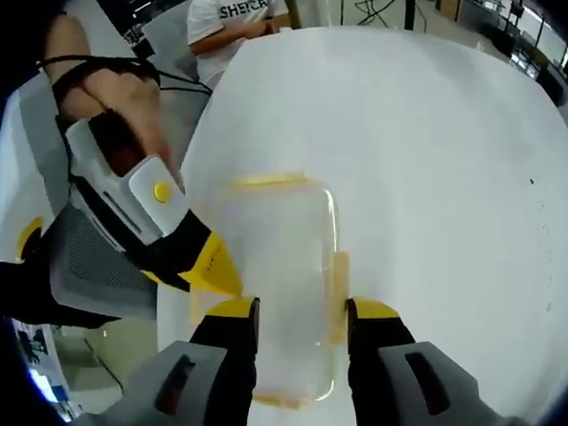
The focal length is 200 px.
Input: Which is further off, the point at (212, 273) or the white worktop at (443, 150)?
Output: white worktop at (443, 150)
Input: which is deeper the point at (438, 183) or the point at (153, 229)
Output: point at (438, 183)
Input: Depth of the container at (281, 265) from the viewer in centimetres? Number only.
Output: 20.7
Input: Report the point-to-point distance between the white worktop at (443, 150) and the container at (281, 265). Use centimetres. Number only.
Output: 25.0
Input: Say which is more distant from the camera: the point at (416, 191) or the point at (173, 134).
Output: point at (173, 134)
